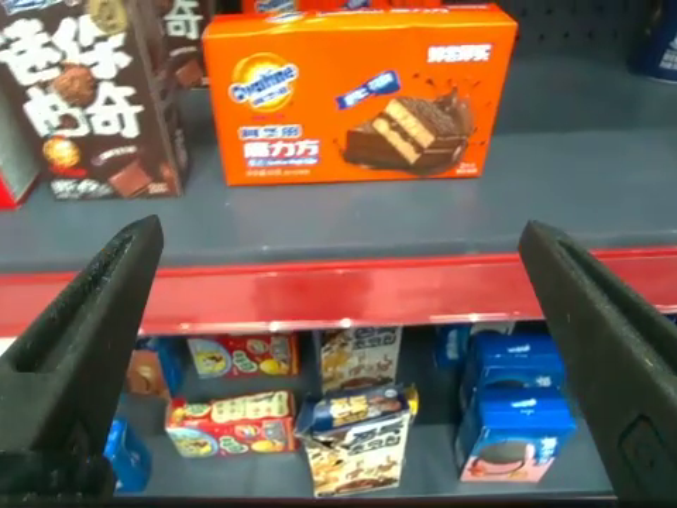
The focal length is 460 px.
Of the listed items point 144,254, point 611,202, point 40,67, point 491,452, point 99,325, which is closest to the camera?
point 99,325

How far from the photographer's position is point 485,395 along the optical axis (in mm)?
530

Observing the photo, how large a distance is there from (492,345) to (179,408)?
0.381m

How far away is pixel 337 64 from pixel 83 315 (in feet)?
0.725

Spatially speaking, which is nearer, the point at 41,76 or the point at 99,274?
the point at 99,274

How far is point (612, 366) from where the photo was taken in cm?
9.0

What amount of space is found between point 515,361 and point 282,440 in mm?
294

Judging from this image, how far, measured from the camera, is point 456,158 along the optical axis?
1.033ft

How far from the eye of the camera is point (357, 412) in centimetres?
47.2

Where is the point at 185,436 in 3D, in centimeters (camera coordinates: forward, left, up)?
(53.1, 18.0, -21.5)

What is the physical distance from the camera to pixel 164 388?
622 millimetres

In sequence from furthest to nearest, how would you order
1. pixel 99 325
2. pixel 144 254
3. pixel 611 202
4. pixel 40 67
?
pixel 611 202 → pixel 40 67 → pixel 144 254 → pixel 99 325

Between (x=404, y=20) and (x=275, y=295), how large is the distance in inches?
6.65

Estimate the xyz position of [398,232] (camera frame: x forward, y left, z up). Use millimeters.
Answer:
(287, -36, 13)

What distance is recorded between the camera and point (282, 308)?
27.1cm

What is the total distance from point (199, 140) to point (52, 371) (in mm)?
316

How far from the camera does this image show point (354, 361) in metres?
0.606

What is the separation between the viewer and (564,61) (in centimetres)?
48.1

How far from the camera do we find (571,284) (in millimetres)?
104

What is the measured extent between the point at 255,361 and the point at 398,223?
40.2 centimetres

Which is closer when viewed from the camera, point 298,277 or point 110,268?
point 110,268

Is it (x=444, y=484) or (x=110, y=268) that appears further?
(x=444, y=484)

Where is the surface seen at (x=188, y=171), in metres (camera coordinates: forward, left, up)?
(0.325, 0.107, 0.059)
